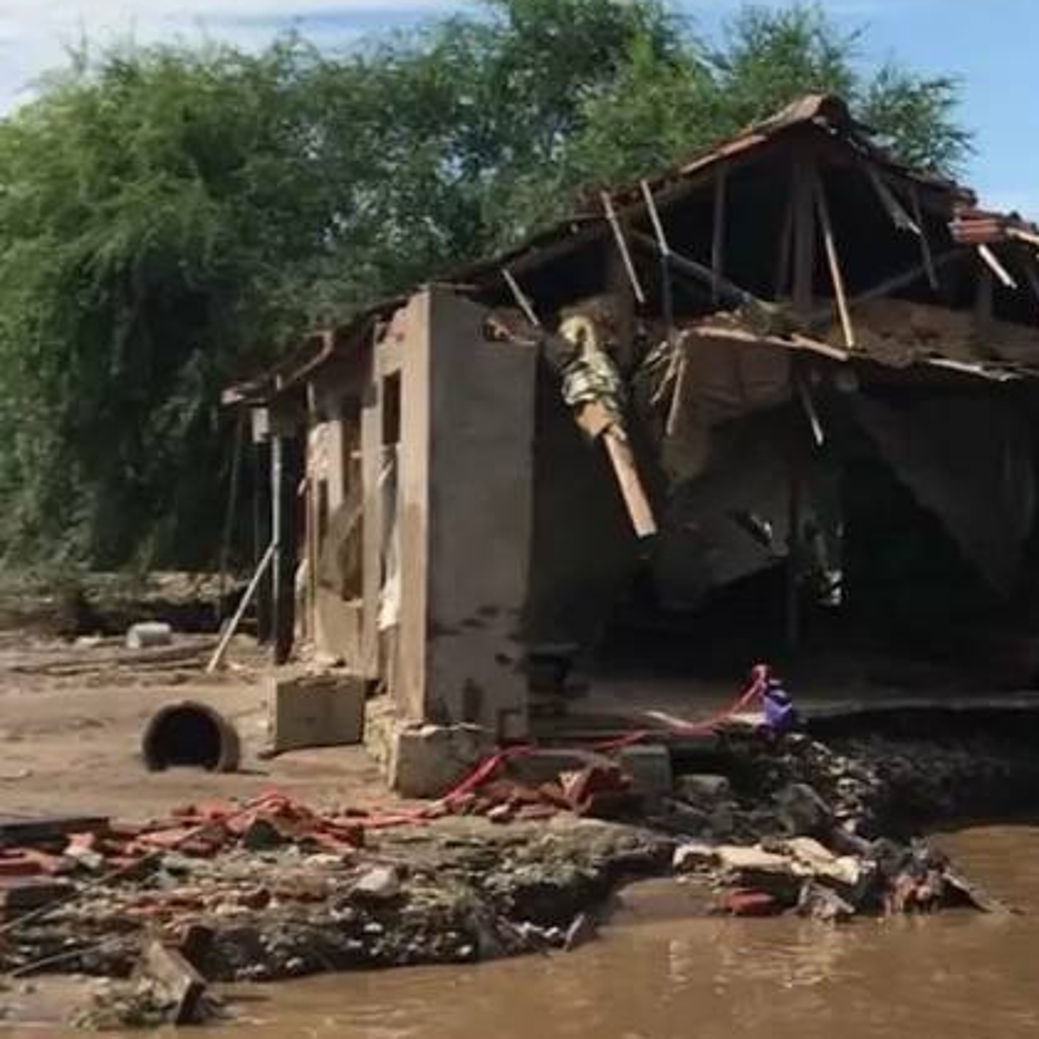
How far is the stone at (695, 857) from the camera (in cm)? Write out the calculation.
Endpoints: (672, 860), (716, 854)
True span ≈ 26.6 cm
Span in pixels = √((716 - 672)² + (860 - 854)²) = 44 px
Focal length ≈ 2120 px
Depth = focal length · true span / span in pixels = 2120 · 26.6 / 44 = 1281.6 cm
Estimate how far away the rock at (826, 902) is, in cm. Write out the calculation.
Endpoints: (799, 895), (853, 914)
True span ≈ 33.3 cm
Span in pixels = √((853 - 799)² + (914 - 895)²) = 57 px
Depth = focal length · true span / span in pixels = 2120 · 33.3 / 57 = 1238.5 cm
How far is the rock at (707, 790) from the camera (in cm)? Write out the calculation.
Endpoints: (676, 792), (731, 792)
True span ≈ 35.4 cm
Span in pixels = 731 - 676 = 55 px
Depth = focal length · true span / span in pixels = 2120 · 35.4 / 55 = 1364.5 cm
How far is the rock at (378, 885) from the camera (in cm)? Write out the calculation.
Endpoints: (351, 885), (401, 885)
True span ≈ 25.7 cm
Span in pixels = 401 - 351 = 50 px
Depth = focal length · true span / span in pixels = 2120 · 25.7 / 50 = 1089.7 cm
